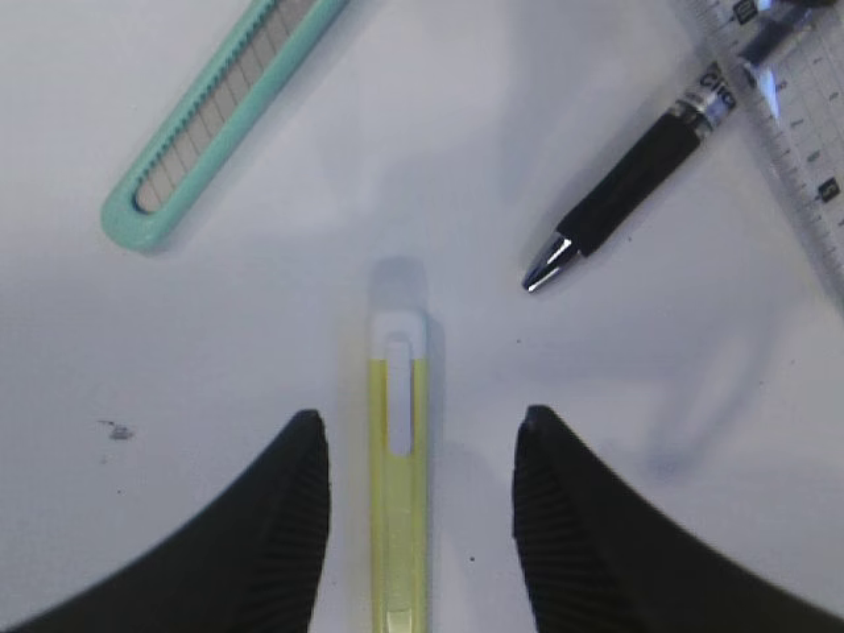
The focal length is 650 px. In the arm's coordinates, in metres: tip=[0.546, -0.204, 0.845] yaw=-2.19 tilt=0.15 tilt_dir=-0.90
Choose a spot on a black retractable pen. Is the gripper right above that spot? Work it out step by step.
Black retractable pen: at (628, 191)
Spot straight below the gripper: (408, 349)
Error right in the image ≈ 0.054 m
Error up in the image ≈ 0.037 m
Image right, in the arm's axes = (cos(yaw), sin(yaw)) = (cos(-2.19), sin(-2.19)) = (-0.580, -0.814)
Image up, in the arm's axes = (-sin(yaw), cos(yaw)) = (0.814, -0.580)
Move = error right · image right + error up · image up = 0.054 · (-0.580, -0.814) + 0.037 · (0.814, -0.580) = (-0.001, -0.065) m
New position = tip + move = (0.546, -0.204) + (-0.001, -0.065) = (0.545, -0.269) m
Distance to move = √((-0.001)² + (-0.065)²) = 0.065 m
Lined up (within 0.02 m)? 0.065 ≥ 0.02, so no
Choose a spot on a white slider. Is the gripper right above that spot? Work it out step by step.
White slider: at (400, 409)
Spot straight below the gripper: (408, 349)
Error right in the image ≈ -0.003 m
Error up in the image ≈ -0.015 m
Image right, in the arm's axes = (cos(yaw), sin(yaw)) = (cos(-2.19), sin(-2.19)) = (-0.580, -0.814)
Image up, in the arm's axes = (-sin(yaw), cos(yaw)) = (0.814, -0.580)
Move = error right · image right + error up · image up = -0.003 · (-0.580, -0.814) + (-0.015) · (0.814, -0.580) = (-0.010, 0.011) m
New position = tip + move = (0.546, -0.204) + (-0.010, 0.011) = (0.536, -0.193) m
Distance to move = √((-0.010)² + 0.011²) = 0.015 m
Lined up (within 0.02 m)? 0.015 < 0.02, so yes
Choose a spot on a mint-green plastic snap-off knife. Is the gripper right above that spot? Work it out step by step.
Mint-green plastic snap-off knife: at (218, 112)
Spot straight below the gripper: (408, 349)
Error right in the image ≈ -0.044 m
Error up in the image ≈ 0.055 m
Image right, in the arm's axes = (cos(yaw), sin(yaw)) = (cos(-2.19), sin(-2.19)) = (-0.580, -0.814)
Image up, in the arm's axes = (-sin(yaw), cos(yaw)) = (0.814, -0.580)
Move = error right · image right + error up · image up = -0.044 · (-0.580, -0.814) + 0.055 · (0.814, -0.580) = (0.070, 0.004) m
New position = tip + move = (0.546, -0.204) + (0.070, 0.004) = (0.616, -0.200) m
Distance to move = √(0.070² + 0.004²) = 0.070 m
Lined up (within 0.02 m)? 0.070 ≥ 0.02, so no
